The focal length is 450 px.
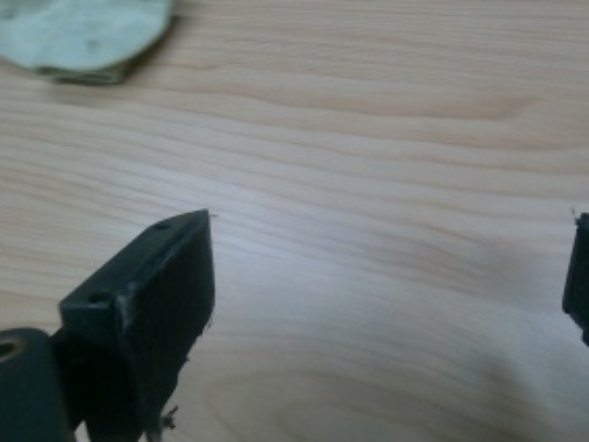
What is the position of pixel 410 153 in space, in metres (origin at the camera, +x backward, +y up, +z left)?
(-0.160, 0.024, -0.042)

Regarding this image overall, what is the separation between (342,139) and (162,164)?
71 millimetres

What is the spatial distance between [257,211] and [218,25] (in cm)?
11.7

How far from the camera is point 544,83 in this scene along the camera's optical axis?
166mm

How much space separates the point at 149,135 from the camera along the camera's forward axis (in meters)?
0.191

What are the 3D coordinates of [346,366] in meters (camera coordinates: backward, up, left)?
(-0.124, -0.040, -0.015)

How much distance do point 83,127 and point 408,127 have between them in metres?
0.137

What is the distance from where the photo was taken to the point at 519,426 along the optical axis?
107mm

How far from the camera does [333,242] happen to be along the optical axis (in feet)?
0.480

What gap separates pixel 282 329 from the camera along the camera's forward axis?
134 mm

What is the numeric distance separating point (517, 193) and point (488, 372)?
61 mm

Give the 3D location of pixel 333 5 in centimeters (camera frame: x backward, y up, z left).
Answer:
(-21.8, 10.6, -2.0)

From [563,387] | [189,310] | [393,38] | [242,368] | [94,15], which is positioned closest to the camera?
[189,310]

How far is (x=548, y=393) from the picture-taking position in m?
0.109

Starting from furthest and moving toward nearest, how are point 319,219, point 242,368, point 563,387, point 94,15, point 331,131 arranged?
point 94,15 > point 331,131 > point 319,219 > point 242,368 > point 563,387

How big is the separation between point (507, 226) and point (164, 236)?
10.5 cm

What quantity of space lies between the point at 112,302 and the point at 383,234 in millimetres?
96

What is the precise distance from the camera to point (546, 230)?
13.3 centimetres

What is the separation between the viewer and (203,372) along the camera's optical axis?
13.2cm

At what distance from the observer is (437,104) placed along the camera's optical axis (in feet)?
0.560

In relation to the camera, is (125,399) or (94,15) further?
(94,15)

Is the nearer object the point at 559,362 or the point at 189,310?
the point at 189,310

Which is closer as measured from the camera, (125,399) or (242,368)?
(125,399)
